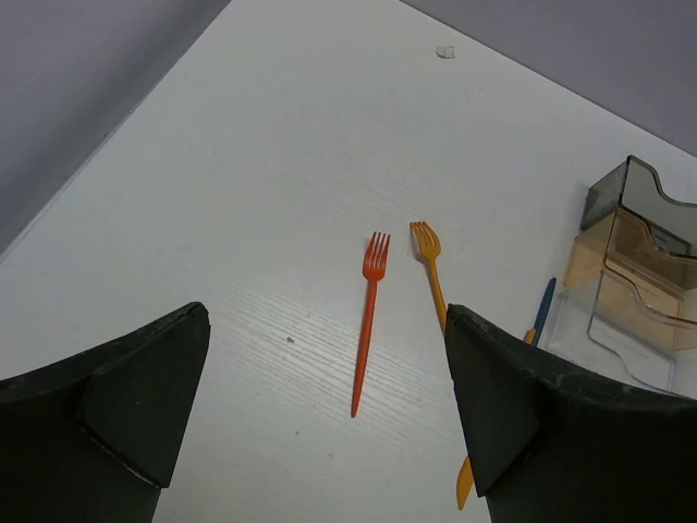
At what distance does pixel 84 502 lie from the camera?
0.081m

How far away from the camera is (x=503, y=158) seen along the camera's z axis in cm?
52.4

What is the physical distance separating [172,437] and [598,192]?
54.2 cm

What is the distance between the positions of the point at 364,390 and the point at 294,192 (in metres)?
0.210

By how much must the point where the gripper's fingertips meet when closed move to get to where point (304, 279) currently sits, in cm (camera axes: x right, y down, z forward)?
(-2.9, -0.3, 26.5)

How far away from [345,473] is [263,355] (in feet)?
0.401

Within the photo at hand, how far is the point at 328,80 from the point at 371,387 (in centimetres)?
35.7

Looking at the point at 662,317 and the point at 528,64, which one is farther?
the point at 528,64

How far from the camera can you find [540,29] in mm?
547

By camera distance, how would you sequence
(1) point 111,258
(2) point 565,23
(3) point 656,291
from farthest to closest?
(2) point 565,23 → (3) point 656,291 → (1) point 111,258

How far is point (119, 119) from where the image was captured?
0.439 meters

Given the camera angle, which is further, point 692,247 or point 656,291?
point 692,247

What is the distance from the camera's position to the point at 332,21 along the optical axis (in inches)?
21.56

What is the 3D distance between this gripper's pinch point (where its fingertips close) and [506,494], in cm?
7.8

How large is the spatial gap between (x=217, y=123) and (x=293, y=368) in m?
0.271

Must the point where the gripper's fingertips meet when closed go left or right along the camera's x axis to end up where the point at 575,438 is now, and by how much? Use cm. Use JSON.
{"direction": "right", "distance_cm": 4.1}

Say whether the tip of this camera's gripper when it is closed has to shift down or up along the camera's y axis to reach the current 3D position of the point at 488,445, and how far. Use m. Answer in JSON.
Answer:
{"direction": "down", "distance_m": 0.027}

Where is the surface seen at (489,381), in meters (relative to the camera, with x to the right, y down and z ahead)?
(0.036, 0.028, 0.103)

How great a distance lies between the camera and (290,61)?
0.509 m

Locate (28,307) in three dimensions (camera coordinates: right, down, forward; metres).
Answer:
(-0.262, 0.036, 0.355)

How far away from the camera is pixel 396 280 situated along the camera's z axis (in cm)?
43.4

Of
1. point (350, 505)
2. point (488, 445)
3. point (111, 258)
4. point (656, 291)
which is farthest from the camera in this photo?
point (656, 291)

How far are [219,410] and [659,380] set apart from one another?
45.7 centimetres

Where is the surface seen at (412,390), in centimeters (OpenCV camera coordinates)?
(6.7, 11.6, 39.7)

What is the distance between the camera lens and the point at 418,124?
1.688ft

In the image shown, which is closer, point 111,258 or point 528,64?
point 111,258

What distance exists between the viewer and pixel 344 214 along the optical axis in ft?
1.473
